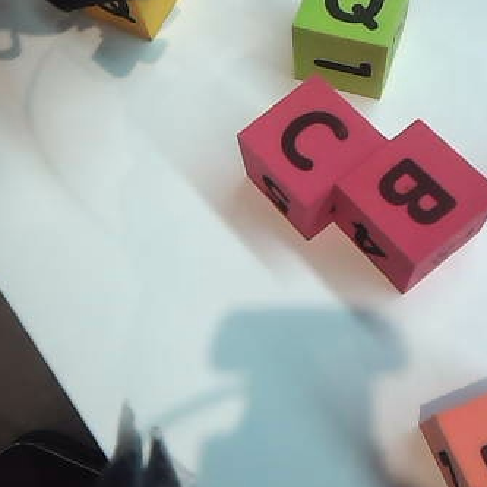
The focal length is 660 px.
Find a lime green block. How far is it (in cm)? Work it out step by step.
Pixel: (348, 24)
Edge pixels: (300, 7), (400, 32)
Size in the image = √((400 − 300)² + (32 − 7)²) = 103 px
Physical size ≈ 5.1 cm
Depth = focal length × physical size ÷ size in the image = 660 × 5.1 ÷ 103 = 32.7 cm
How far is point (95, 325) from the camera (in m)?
0.349
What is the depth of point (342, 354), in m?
0.323
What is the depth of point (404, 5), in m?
0.336
